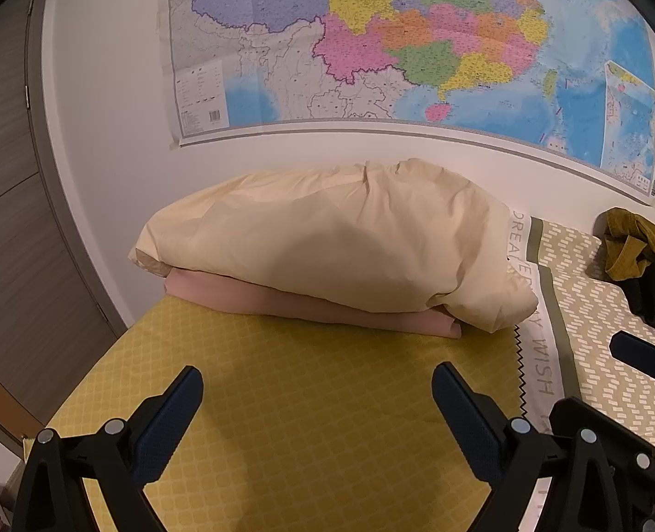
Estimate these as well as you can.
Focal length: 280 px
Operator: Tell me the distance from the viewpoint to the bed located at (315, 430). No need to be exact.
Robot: about 17cm
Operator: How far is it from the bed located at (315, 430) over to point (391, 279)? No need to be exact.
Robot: about 12cm
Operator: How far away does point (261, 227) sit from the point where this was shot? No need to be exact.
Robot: about 26cm
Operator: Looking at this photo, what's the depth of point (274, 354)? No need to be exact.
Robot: about 23cm
